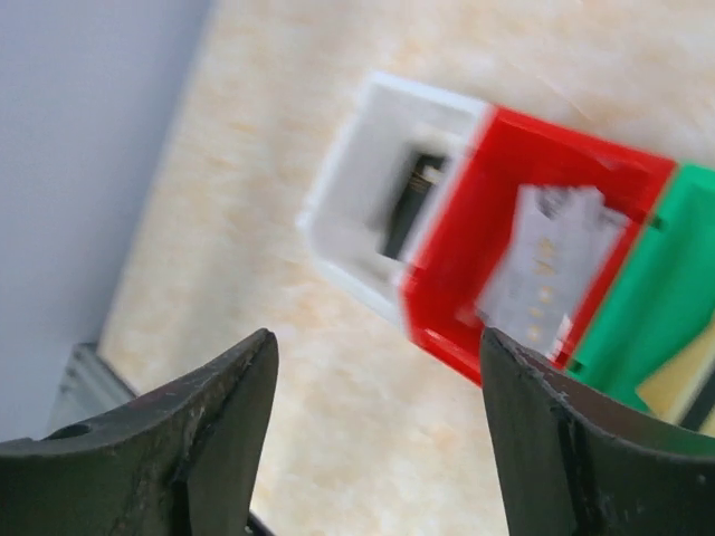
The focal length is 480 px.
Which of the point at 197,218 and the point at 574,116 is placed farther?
the point at 197,218

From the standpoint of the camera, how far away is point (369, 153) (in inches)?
16.40

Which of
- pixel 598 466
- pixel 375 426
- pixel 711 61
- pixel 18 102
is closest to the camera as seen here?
pixel 598 466

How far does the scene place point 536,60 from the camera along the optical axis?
1.262 feet

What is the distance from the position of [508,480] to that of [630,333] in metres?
0.226

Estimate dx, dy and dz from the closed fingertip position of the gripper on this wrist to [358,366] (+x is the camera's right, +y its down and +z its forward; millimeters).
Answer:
(-5, 70, 299)

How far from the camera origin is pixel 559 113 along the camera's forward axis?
0.367 meters

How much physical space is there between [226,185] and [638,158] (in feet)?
1.570

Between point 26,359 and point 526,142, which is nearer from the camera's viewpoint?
point 526,142

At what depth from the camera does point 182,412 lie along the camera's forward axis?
0.084m

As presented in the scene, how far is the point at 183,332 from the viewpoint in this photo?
61.9cm

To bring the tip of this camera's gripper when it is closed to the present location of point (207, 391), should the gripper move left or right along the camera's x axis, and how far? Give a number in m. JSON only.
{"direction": "left", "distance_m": 0.035}

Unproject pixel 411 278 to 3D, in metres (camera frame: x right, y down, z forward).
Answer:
(0.038, 0.007, 0.332)

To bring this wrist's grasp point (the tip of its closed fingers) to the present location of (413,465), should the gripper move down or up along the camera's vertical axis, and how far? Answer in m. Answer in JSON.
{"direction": "down", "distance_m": 0.142}

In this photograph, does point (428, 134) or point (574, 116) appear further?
point (428, 134)

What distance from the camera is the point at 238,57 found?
0.639 m

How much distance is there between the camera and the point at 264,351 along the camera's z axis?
13.0 cm

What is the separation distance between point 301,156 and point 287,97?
0.272 feet

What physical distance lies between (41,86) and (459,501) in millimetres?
680

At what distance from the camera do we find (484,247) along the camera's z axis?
370 mm

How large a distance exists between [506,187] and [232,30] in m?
0.487

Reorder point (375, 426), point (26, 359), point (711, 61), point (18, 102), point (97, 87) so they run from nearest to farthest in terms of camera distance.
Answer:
point (711, 61) < point (375, 426) < point (18, 102) < point (97, 87) < point (26, 359)

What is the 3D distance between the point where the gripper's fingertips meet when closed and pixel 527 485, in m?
0.064

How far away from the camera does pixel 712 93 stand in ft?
0.997

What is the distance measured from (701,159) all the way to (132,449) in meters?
0.363

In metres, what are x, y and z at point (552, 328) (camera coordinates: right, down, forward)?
(0.132, 0.041, 0.317)

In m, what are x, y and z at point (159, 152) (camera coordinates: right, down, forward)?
(-0.302, -0.177, 0.762)
